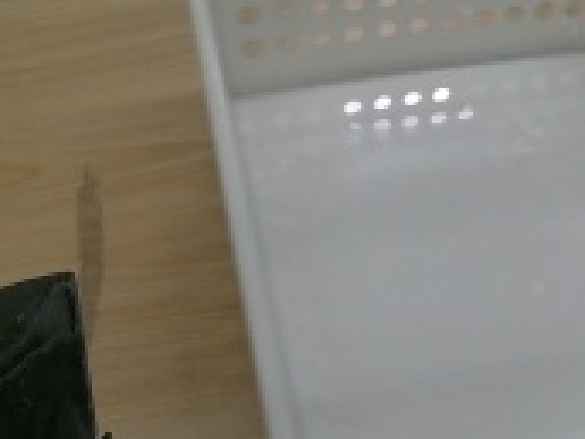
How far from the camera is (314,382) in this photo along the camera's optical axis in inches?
9.74

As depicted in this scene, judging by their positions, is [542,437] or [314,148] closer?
[542,437]

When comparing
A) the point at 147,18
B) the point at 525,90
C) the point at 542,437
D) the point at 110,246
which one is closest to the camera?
the point at 542,437

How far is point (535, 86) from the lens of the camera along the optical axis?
33.7 cm

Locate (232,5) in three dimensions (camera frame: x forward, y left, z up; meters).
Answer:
(0.308, 0.023, 0.085)

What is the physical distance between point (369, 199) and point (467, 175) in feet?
0.143

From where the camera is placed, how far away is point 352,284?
27.2 cm

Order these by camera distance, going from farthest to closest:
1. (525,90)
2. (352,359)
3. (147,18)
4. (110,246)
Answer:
1. (147,18)
2. (525,90)
3. (110,246)
4. (352,359)

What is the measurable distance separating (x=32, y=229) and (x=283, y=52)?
126 millimetres

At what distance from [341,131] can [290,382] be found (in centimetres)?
12.2

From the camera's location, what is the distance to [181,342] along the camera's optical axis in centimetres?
26.3

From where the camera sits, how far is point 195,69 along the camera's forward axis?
0.355 meters

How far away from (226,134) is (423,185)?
11.7 cm

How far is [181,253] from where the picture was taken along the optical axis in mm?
288

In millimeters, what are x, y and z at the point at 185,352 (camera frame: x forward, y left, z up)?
(260, 37, -47)

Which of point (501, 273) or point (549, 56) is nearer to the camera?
point (501, 273)

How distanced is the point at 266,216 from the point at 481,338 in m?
0.097

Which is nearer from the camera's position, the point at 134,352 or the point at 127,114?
the point at 134,352

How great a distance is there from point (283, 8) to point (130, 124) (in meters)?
0.083

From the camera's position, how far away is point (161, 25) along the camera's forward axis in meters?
0.377

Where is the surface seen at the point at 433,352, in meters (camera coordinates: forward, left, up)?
(0.252, -0.050, -0.046)

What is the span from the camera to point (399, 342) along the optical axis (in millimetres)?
256

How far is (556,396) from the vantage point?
239 mm
